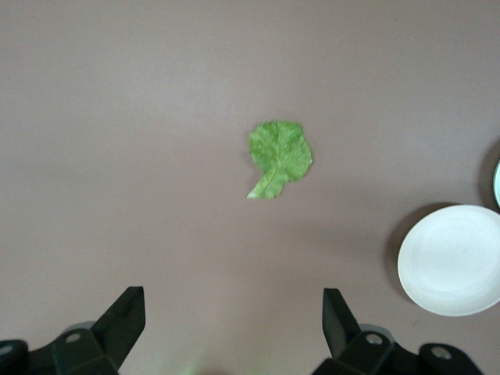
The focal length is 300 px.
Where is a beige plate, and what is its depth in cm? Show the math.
Pixel: (451, 260)
Edge pixels: (448, 206), (448, 316)
Apparent size = 316 - 206 = 110 px
Physical size ≈ 22.2 cm
Depth = focal length × physical size / apparent size = 300 × 22.2 / 110 = 60.5 cm
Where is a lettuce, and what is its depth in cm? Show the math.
Pixel: (280, 155)
Edge pixels: (279, 194), (280, 120)
Apparent size = √((280 - 279)² + (194 - 120)²) = 74 px
Physical size ≈ 14.4 cm
Depth = focal length × physical size / apparent size = 300 × 14.4 / 74 = 58.4 cm
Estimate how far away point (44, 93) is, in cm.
61.5
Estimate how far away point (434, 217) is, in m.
0.57
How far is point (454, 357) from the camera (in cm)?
9.4
